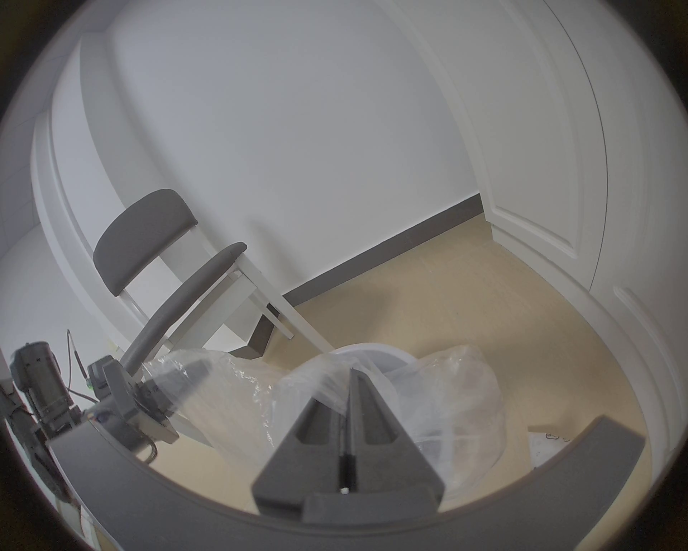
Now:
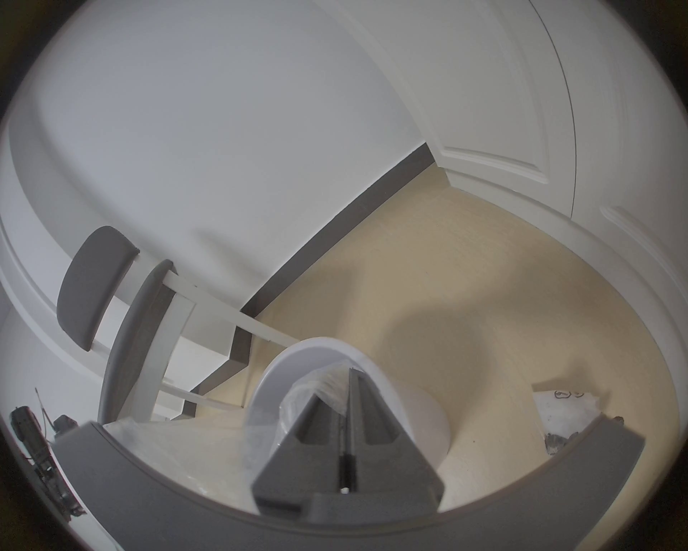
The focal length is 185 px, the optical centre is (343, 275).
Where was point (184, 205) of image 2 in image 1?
[247, 194]
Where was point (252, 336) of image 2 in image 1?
[273, 330]
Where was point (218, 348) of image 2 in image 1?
[239, 332]
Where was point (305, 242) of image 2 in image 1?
[348, 258]
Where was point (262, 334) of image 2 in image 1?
[303, 330]
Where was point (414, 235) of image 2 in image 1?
[451, 277]
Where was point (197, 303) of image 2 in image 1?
[258, 288]
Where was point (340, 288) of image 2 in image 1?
[373, 308]
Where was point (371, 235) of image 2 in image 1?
[411, 267]
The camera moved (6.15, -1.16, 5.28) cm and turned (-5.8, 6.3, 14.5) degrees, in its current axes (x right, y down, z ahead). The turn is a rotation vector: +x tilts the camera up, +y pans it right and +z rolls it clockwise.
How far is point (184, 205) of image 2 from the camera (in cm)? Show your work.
Same point in image 1: (247, 194)
Lens distortion: too large to triangulate
Depth ≈ 54.3 cm
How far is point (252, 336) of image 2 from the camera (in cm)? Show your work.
Same point in image 1: (273, 330)
Lens distortion: too large to triangulate
Depth ≈ 84.6 cm
